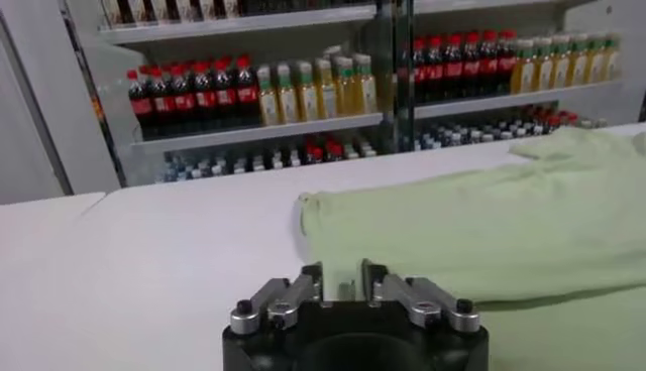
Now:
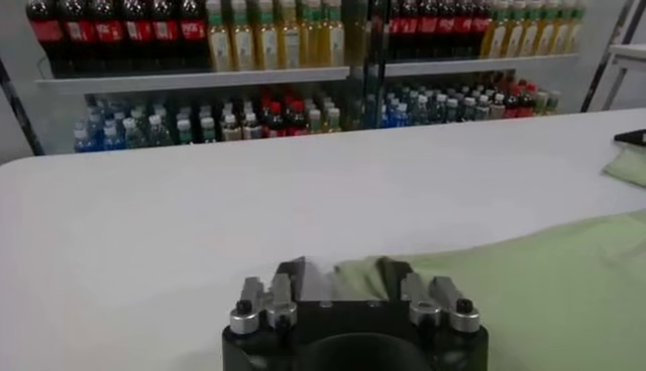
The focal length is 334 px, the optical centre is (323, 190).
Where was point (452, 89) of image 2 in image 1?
[489, 125]
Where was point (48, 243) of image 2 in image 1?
[137, 232]
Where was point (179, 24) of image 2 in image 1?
[236, 91]
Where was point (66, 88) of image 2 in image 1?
[151, 148]
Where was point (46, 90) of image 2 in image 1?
[137, 151]
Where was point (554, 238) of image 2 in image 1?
[510, 220]
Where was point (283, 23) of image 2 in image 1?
[320, 82]
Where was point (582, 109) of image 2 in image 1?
hidden
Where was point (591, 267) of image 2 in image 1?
[534, 238]
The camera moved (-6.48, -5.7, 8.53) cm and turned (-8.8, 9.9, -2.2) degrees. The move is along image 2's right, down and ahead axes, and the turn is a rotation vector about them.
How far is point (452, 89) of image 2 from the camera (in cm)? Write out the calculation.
Same point in image 1: (489, 125)
Lens distortion: small
Corrected for the turn = (489, 125) rotated by (8.8, -9.9, 2.2) degrees = (430, 81)
Shift in x = 430 - 452 = -22 px
Pixels from centre = 430 - 323 = 107 px
Depth = (focal length × move right - pixels from centre × move ahead) / shift = (334 × (-6.48) - 107 × 8.53) / (-22) = (-2164.32 - 912.71) / (-22) = -3077.03 / (-22) = 139.9 cm
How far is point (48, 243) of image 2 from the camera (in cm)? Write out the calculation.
Same point in image 1: (137, 232)
Lens distortion: small
Corrected for the turn = (137, 232) rotated by (8.8, -9.9, 2.2) degrees = (53, 173)
Shift in y = 173 - 243 = -70 px
Pixels from centre = 173 - 190 = -17 px
Depth = (focal length × move down - pixels from centre × move ahead) / shift = (334 × (-5.7) - (-17) × 8.53) / (-70) = (-1903.8 - (-145.01)) / (-70) = -1758.79 / (-70) = 25.1 cm
